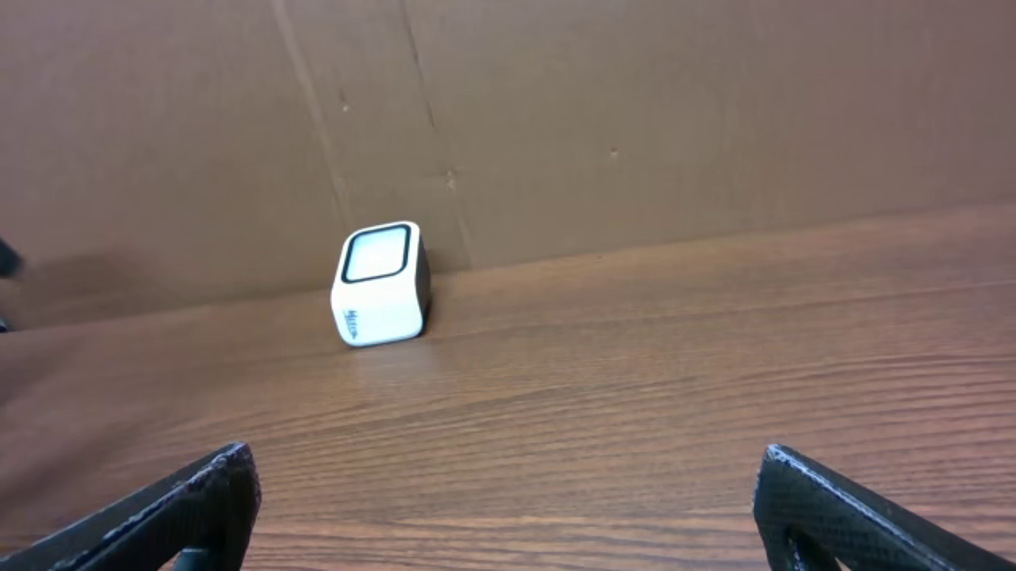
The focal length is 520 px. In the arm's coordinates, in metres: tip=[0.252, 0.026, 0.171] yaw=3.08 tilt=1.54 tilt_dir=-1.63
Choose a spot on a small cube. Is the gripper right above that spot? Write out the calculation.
Small cube: pixel (383, 286)
Going straight down, the gripper lands: below the image
Error right in the image ≈ -0.151 m
Error up in the image ≈ 0.389 m
Image right, in the arm's axes = (cos(yaw), sin(yaw)) = (cos(3.08), sin(3.08)) = (-0.998, 0.062)
Image up, in the arm's axes = (-sin(yaw), cos(yaw)) = (-0.062, -0.998)
Move = error right × image right + error up × image up = -0.151 × (-0.998, 0.062) + 0.389 × (-0.062, -0.998) = (0.127, -0.398) m
Goal = tip + move = (0.252, 0.026) + (0.127, -0.398) = (0.379, -0.372) m
Distance to move = √(0.127² + (-0.398)²) = 0.418 m
Lined up (within 0.02 m)? 0.418 ≥ 0.02, so no
